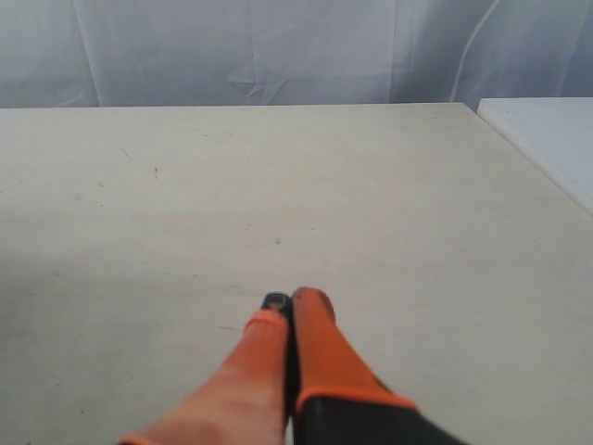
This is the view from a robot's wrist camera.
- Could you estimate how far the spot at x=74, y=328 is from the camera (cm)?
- The camera is 33.8 centimetres from the spot at x=74, y=328.
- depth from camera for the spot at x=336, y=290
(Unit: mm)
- Maybe 377 millimetres.
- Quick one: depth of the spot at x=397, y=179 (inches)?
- The depth is 20.6 inches.
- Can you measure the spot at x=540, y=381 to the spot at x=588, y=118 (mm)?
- I get 479 millimetres.
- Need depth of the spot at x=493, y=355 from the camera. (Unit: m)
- Roughly 0.329 metres.
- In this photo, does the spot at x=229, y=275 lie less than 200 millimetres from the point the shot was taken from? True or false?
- false
